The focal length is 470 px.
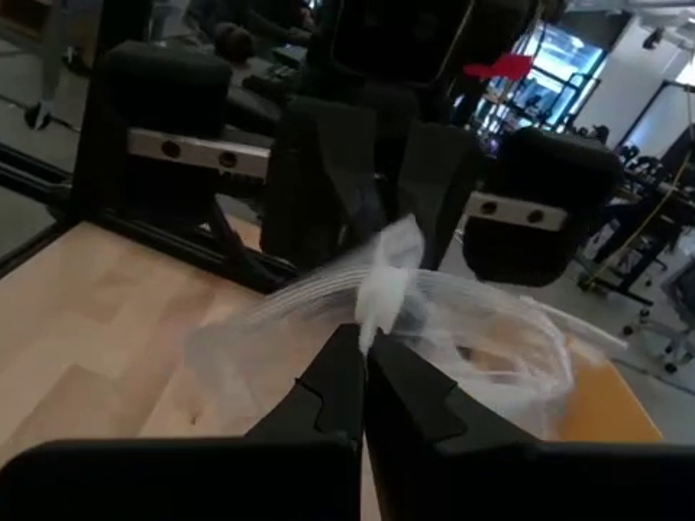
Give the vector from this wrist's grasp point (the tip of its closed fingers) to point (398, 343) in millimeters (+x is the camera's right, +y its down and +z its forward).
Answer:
(7, -3, -16)

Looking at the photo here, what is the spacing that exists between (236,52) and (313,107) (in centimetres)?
116.2

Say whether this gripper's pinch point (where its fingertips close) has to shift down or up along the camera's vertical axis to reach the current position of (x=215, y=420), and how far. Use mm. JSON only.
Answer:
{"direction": "down", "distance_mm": 132}

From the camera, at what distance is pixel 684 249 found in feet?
12.467

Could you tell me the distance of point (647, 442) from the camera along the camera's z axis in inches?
20.86

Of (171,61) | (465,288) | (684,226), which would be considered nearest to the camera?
(465,288)

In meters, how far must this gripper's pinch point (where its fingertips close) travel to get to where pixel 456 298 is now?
0.030

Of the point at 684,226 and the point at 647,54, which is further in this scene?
the point at 647,54

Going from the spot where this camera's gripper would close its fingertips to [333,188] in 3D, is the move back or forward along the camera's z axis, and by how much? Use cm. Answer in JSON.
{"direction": "forward", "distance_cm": 4.2}

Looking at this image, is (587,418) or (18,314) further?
(587,418)

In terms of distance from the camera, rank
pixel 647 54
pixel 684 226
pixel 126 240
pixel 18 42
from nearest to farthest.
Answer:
pixel 126 240 < pixel 18 42 < pixel 684 226 < pixel 647 54

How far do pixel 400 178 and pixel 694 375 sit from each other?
13.686ft

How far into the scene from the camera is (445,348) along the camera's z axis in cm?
11.8

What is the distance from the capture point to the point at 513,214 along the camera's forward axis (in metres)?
0.191

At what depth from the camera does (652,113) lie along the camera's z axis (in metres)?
4.676

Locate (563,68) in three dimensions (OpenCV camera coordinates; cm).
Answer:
(225.8, -201.1, 505.4)

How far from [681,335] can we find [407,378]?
14.026 ft

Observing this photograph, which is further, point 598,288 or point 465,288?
point 598,288

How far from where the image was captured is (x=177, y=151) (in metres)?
0.166

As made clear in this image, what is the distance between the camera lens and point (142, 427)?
39.4 cm

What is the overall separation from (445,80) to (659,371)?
12.442 feet

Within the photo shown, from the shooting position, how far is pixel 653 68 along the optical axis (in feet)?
15.596

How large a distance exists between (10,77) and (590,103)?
517.7 cm

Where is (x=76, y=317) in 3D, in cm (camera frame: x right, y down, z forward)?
(-27.8, 5.9, 45.9)

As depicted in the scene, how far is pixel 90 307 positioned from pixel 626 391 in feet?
2.059

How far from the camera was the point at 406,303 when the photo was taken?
118mm

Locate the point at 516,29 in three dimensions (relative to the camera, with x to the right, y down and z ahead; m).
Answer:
(0.062, -0.085, 0.176)
